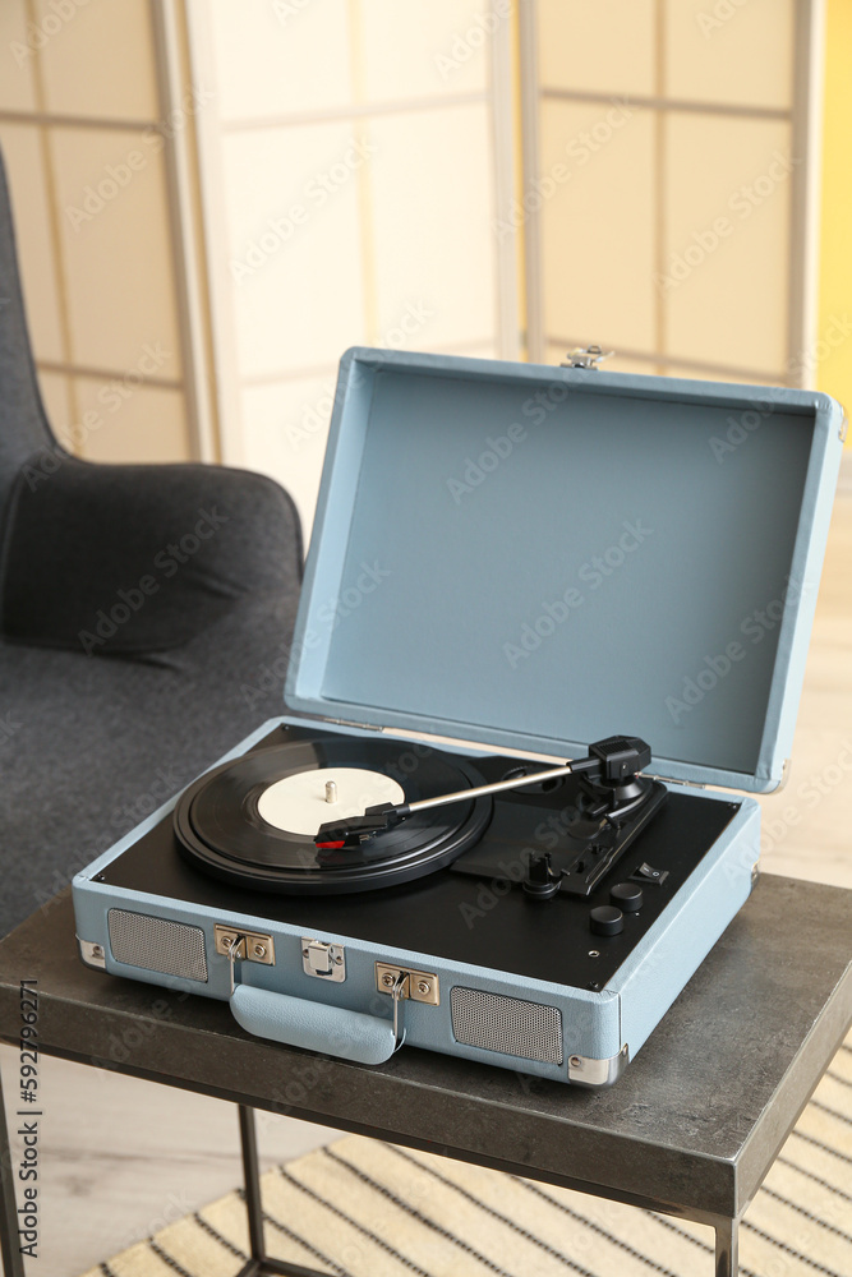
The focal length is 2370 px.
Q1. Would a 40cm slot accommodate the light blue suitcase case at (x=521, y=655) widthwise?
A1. Yep

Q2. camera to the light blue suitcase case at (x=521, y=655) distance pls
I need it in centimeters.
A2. 160cm

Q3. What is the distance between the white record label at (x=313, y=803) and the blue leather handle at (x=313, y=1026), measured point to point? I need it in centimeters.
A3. 17cm

